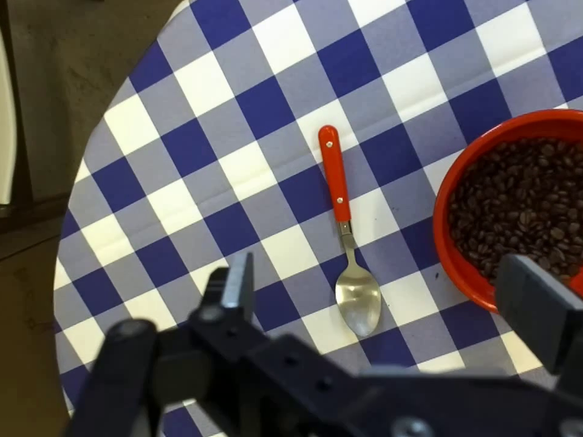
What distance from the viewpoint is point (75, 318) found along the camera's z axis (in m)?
0.473

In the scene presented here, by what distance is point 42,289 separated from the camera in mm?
1123

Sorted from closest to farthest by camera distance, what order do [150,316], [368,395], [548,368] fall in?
[368,395]
[548,368]
[150,316]

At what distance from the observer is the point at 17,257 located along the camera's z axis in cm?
103.5

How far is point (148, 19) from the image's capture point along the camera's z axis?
3.446 feet

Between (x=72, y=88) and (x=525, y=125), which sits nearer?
(x=525, y=125)

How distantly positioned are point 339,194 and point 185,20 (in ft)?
0.667

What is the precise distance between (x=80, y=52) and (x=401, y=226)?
1011 millimetres

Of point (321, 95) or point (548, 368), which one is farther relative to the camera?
point (321, 95)

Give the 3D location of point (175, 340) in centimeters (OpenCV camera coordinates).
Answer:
(-2.9, 3.0, 11.0)

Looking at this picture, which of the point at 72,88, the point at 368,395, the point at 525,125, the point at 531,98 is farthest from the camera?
the point at 72,88

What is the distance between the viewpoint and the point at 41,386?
3.619 feet

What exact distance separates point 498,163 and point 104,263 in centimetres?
38.1

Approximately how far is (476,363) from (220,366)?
0.381 meters

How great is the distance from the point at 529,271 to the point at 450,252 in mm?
224

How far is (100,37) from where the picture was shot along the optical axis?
3.520 feet

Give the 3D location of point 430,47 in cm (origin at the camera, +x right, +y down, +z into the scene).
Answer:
(11.4, -14.0, 36.6)

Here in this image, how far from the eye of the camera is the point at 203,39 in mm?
390

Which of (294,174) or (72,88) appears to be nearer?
(294,174)

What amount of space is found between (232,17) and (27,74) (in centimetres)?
97.6

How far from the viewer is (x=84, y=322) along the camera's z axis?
472 mm

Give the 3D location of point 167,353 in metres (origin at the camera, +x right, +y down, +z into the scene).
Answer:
(-0.029, 0.032, 0.105)

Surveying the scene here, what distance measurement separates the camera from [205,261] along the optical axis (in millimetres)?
437
